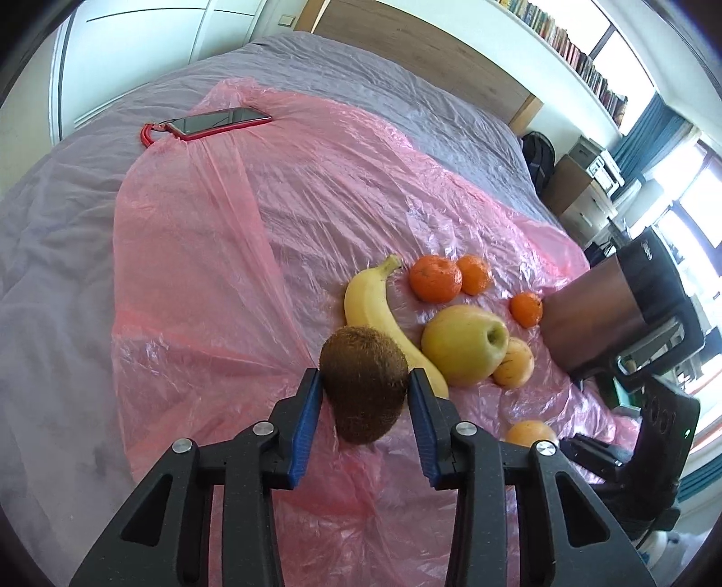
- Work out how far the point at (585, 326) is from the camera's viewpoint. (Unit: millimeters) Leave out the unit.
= 280
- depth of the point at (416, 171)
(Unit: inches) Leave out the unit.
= 14.6
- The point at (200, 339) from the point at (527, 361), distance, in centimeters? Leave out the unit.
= 27.3
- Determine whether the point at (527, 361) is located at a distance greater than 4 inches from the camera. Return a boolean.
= True
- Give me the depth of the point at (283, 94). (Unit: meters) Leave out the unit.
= 0.352
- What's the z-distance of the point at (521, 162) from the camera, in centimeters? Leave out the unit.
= 115.5
